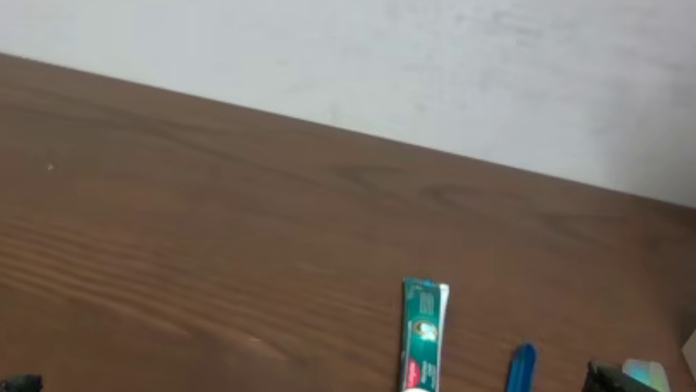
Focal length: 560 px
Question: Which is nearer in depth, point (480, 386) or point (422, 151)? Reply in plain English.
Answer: Between point (480, 386) and point (422, 151), the one more in the foreground is point (480, 386).

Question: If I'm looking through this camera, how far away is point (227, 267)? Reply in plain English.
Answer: Point (227, 267) lies at roughly 38 centimeters from the camera.

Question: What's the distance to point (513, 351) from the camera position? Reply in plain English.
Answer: The distance between the lens and point (513, 351) is 37 centimeters.

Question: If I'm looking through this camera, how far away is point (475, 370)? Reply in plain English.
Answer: Point (475, 370) has a depth from the camera of 35 centimeters.

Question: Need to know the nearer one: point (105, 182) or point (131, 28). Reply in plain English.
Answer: Between point (105, 182) and point (131, 28), the one closer to the camera is point (105, 182).

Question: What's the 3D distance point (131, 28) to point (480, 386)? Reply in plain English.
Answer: From point (131, 28) to point (480, 386) it is 51 centimeters.

